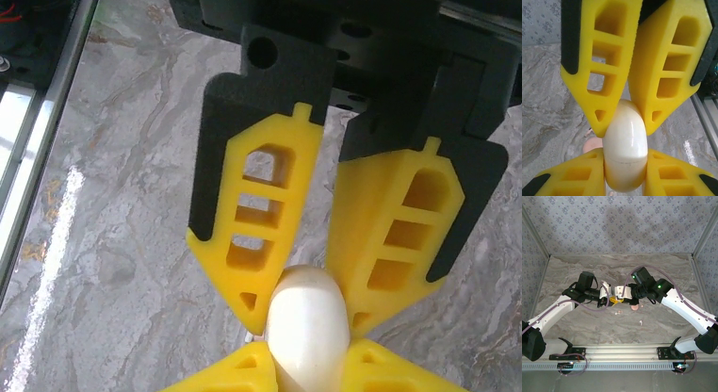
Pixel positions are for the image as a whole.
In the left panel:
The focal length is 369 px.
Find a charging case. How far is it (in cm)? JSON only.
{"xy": [304, 336], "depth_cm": 8.2}
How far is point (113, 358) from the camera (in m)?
0.288
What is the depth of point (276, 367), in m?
0.080
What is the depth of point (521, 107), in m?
0.513
